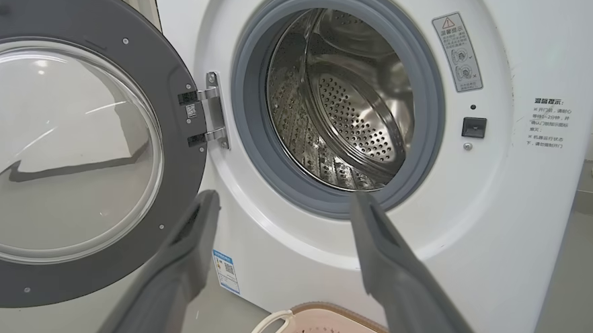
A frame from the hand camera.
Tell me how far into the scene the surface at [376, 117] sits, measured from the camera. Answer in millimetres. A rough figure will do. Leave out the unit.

823

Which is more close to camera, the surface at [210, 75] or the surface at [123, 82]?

surface at [123, 82]

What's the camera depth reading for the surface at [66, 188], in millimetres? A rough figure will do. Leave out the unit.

428

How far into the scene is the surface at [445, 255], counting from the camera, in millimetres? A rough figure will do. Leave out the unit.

423

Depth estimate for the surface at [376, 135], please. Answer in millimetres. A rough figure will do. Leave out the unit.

838

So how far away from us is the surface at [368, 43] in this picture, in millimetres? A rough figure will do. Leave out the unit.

741

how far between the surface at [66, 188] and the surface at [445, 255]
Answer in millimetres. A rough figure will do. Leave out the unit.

505

